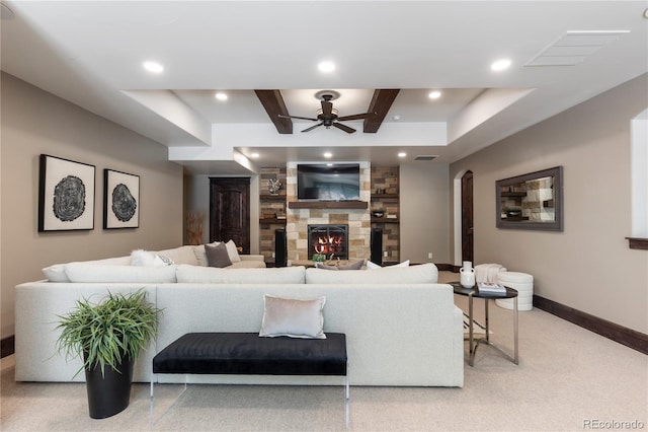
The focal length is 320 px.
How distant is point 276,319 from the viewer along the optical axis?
2115 mm

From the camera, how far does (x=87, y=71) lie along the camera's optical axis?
277cm

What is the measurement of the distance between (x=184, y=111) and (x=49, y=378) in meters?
3.40

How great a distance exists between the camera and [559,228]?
12.7ft

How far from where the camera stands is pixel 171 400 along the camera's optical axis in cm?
212

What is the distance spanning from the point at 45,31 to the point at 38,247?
2044 mm

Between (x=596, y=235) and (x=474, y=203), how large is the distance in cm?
269

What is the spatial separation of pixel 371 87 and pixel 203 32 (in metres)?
1.61

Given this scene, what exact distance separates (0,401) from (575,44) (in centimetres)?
467

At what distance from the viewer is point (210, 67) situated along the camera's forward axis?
2.72 metres

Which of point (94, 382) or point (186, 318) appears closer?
point (94, 382)

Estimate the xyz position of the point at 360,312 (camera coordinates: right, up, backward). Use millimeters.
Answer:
(262, -687, -2260)

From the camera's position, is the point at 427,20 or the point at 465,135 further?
the point at 465,135

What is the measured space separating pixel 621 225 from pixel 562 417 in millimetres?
2211

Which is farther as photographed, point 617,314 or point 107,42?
point 617,314

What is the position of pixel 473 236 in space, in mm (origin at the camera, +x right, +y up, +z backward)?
(3049, -424, -6496)

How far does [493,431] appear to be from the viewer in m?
1.80

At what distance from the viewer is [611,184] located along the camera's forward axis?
323cm

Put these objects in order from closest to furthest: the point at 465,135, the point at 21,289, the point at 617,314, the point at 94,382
the point at 94,382 < the point at 21,289 < the point at 617,314 < the point at 465,135

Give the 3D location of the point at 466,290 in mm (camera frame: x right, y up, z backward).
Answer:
(1193, -624, -2668)

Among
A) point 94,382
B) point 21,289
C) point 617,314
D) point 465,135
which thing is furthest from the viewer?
point 465,135

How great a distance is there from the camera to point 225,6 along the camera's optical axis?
6.33 feet

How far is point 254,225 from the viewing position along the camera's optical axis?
8.06 metres
